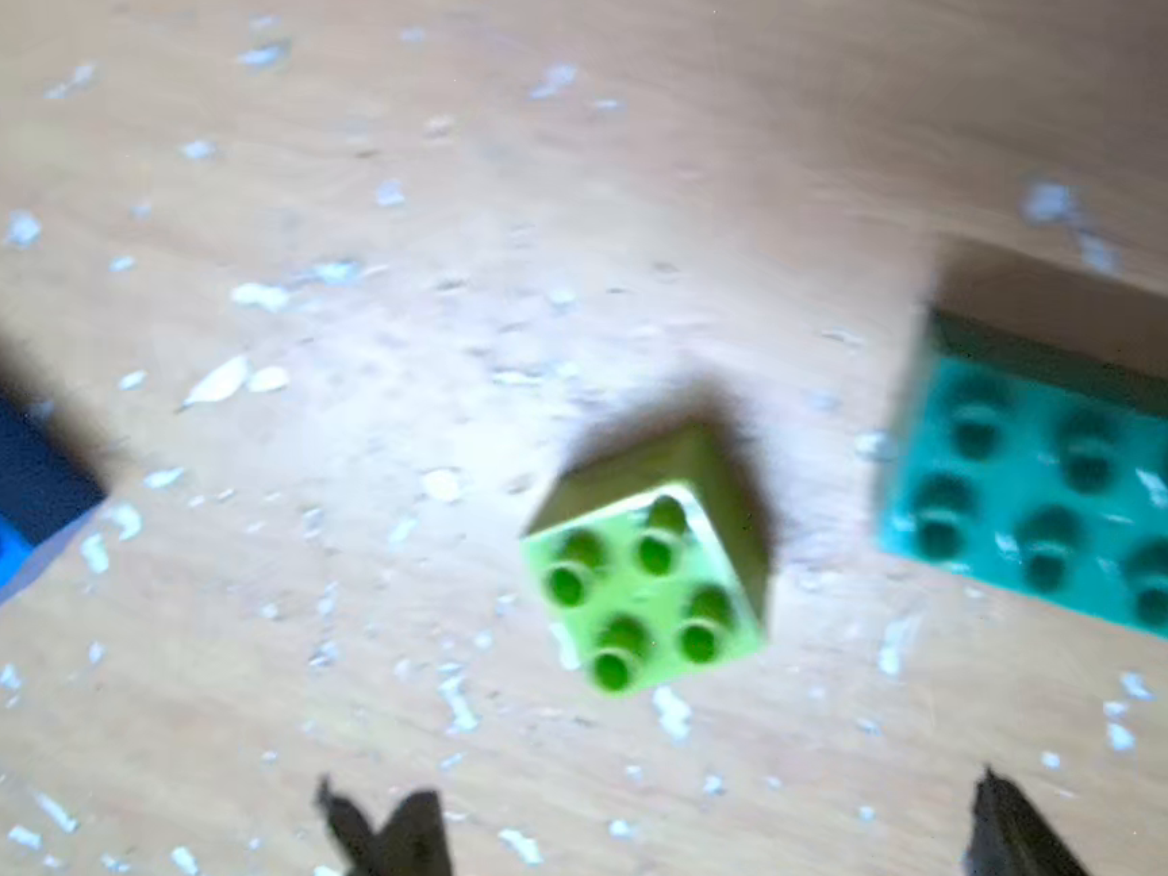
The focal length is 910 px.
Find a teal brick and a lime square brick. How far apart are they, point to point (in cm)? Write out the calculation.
Teal brick: at (1080, 475), depth ≈ 12.8 cm
Lime square brick: at (648, 553), depth ≈ 14.3 cm
Gap across the image ≈ 6.3 cm
Depth gap = 14.3 - 12.8 = 1.5 cm
Total distance = sqrt(gap across the image^2 + depth gap^2) = sqrt(6.3^2 + 1.5^2) = 6.5 cm
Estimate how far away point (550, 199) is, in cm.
14.9
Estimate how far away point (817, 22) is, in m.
0.134
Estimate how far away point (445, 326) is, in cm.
15.9
